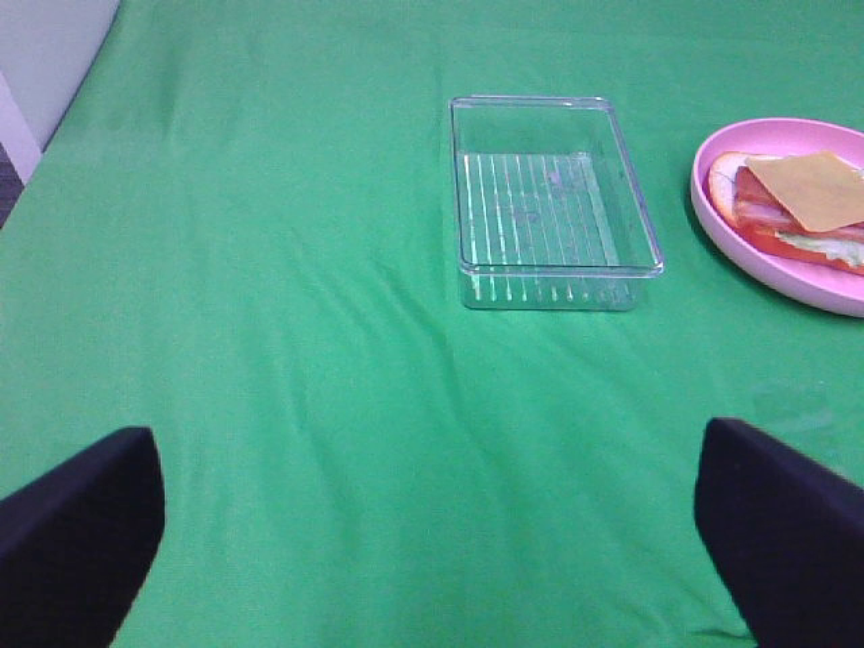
L/R offset from the fingertips to the plate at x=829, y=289: 0.276 m to the right
fingertip plane to the plate: 0.322 m
